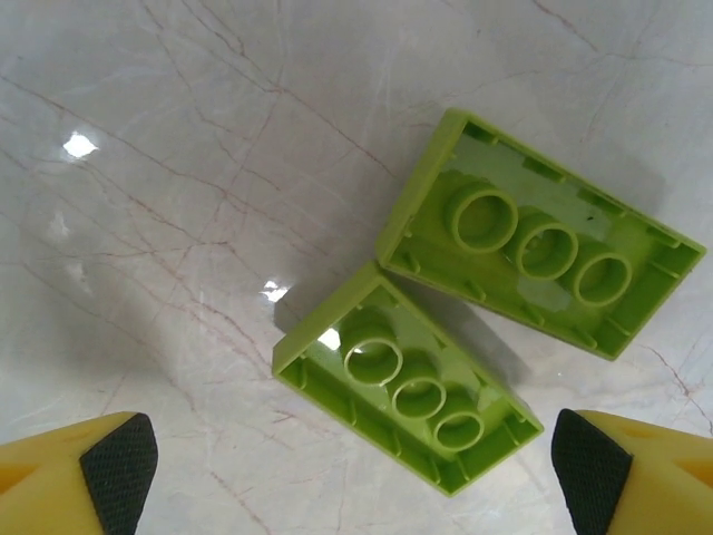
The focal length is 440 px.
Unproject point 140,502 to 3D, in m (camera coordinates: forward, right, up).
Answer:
(0.087, -0.042, -0.047)

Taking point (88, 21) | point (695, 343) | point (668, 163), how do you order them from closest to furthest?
point (88, 21) → point (668, 163) → point (695, 343)

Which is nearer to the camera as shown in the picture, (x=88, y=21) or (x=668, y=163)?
(x=88, y=21)

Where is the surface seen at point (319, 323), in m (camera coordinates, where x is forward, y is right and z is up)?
(0.093, -0.007, -0.012)

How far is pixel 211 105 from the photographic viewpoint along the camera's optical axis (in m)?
0.081

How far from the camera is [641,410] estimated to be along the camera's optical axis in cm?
13.2

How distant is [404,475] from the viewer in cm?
13.1

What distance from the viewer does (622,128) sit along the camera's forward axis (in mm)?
93

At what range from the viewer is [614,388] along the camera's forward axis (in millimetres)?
126

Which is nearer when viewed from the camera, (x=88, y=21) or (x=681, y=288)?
(x=88, y=21)

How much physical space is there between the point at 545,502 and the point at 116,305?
14.5 cm

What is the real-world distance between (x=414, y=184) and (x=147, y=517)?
12.0 cm

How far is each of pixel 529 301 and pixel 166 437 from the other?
0.097 metres

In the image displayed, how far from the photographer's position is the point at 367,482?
13.0 centimetres

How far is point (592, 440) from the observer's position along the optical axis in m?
0.080

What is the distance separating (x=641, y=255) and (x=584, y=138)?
0.030 metres

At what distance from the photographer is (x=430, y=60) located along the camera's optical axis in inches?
3.25

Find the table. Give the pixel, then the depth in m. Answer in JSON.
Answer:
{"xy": [167, 223], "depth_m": 0.090}
